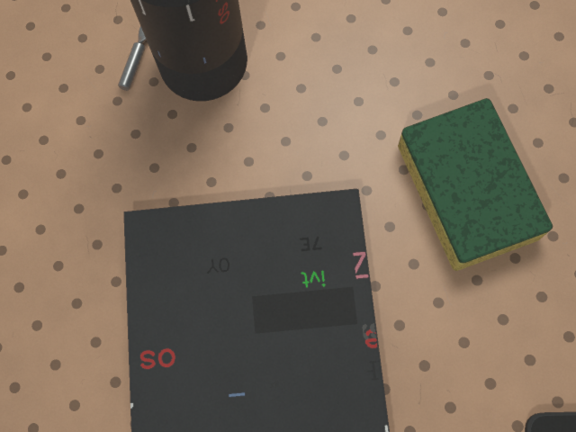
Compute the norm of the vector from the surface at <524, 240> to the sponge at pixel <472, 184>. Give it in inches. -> 1.7
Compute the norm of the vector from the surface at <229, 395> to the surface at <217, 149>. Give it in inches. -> 6.2
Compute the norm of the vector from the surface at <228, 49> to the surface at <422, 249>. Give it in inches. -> 6.7
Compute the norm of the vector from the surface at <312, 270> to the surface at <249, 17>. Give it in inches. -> 7.3
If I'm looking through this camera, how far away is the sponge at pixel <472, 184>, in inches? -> 18.0
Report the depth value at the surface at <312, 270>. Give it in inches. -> 18.1
